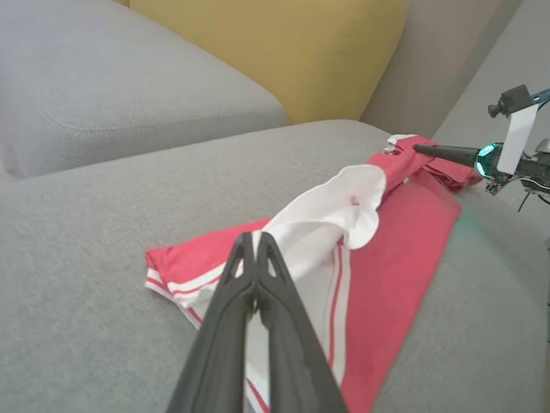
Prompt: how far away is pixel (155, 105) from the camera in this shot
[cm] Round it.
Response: 49 cm

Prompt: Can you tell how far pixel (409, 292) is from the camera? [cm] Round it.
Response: 27 cm

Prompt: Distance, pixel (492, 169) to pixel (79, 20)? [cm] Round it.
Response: 95 cm

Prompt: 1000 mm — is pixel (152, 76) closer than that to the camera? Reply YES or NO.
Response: YES

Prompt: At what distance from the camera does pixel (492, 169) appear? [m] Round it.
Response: 0.35 m

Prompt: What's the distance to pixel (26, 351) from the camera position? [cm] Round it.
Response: 14 cm

